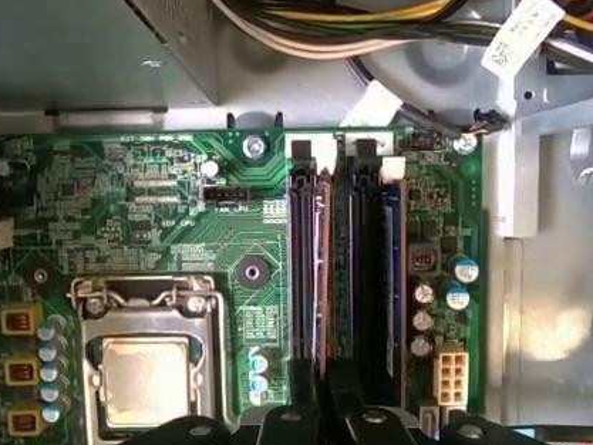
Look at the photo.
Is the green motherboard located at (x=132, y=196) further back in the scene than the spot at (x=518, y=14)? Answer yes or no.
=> yes
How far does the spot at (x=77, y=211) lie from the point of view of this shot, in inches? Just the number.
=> 7.6
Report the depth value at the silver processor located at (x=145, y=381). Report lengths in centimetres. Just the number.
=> 19.4
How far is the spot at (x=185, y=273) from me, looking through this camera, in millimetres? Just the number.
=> 196
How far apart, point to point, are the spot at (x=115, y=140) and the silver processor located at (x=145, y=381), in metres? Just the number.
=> 0.085
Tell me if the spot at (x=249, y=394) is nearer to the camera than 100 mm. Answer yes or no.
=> no
